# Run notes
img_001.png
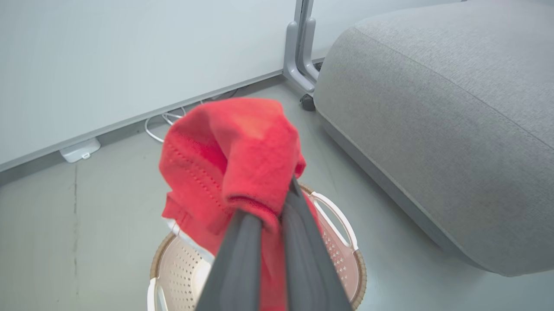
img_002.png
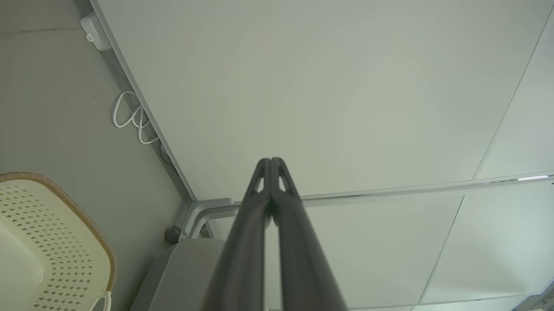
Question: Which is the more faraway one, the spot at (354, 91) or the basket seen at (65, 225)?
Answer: The spot at (354, 91) is the farther one.

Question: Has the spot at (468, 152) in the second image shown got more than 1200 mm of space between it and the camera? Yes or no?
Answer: no

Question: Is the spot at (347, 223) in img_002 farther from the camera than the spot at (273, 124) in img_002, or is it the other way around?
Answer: The spot at (347, 223) in img_002 lies farther out.

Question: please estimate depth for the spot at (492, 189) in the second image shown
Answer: Maybe 828 mm.

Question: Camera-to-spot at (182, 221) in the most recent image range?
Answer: Looks like 956 mm.

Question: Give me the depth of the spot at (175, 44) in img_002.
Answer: Somewhere near 591 mm.

